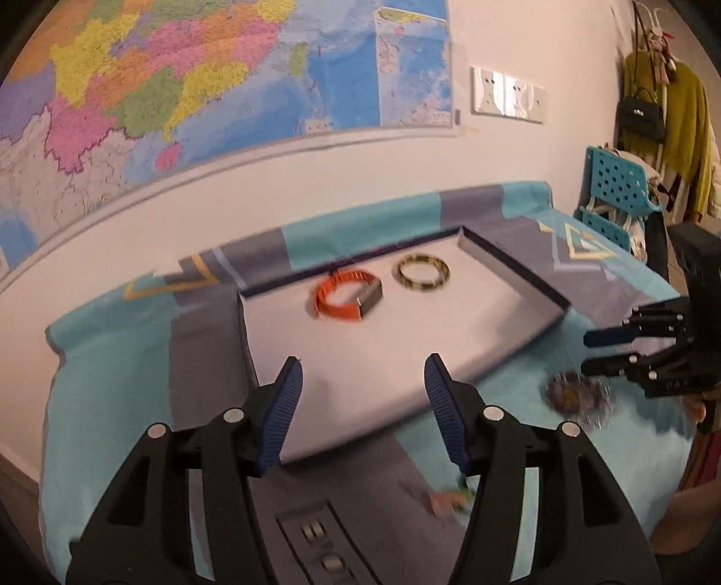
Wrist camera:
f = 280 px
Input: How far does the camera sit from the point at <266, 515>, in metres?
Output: 0.13 m
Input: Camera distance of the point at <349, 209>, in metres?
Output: 0.38 m
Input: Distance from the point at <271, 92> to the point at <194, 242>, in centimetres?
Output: 21 cm
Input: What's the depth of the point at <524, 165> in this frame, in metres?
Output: 0.49 m
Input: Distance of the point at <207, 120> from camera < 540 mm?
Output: yes
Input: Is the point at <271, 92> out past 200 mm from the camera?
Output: yes
